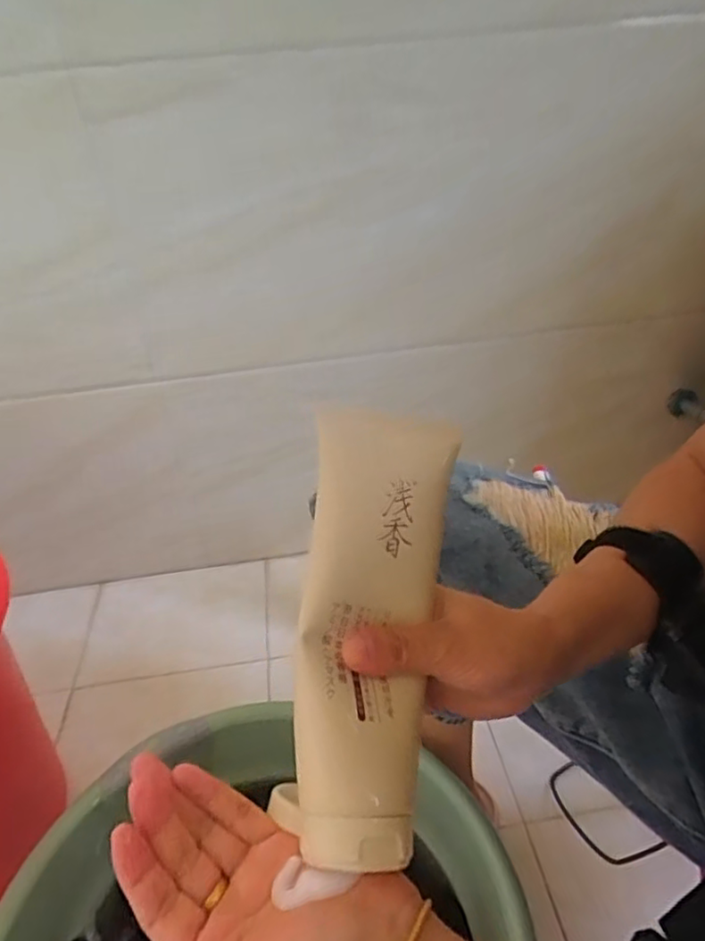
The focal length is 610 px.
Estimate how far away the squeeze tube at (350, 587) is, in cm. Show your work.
Opposite edges: (386, 414), (332, 871)
Real size ≈ 21.5 cm
Size in the image = √((386 − 332)² + (871 − 414)²) = 460 px
Depth = focal length × real size / size in the image = 610 × 21.5 / 460 = 28.5 cm
